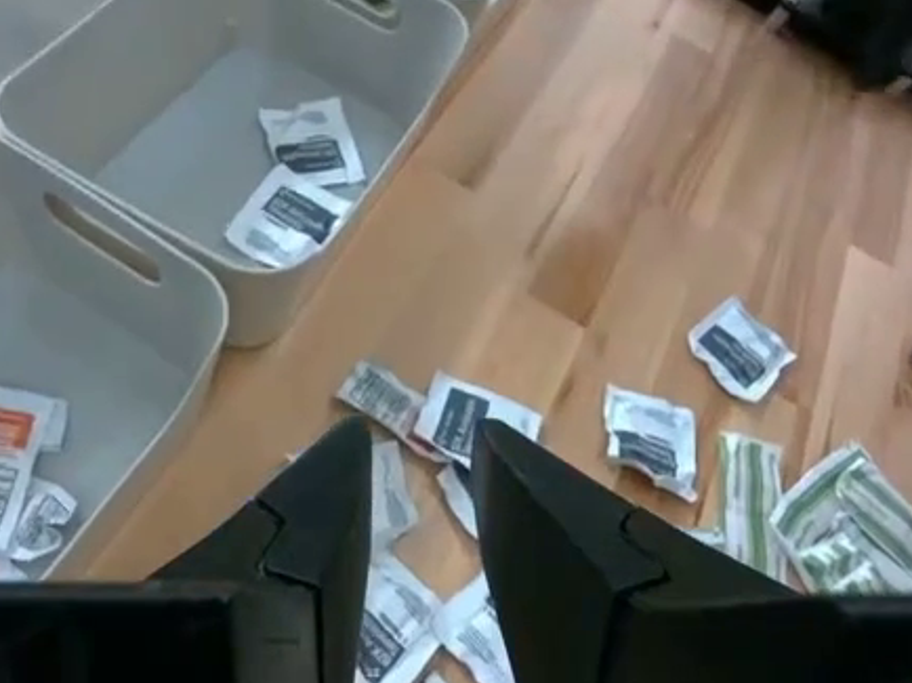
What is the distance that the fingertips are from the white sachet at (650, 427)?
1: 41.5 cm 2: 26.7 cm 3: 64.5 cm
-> 2: 26.7 cm
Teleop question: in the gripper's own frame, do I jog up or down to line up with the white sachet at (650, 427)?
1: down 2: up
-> 1: down
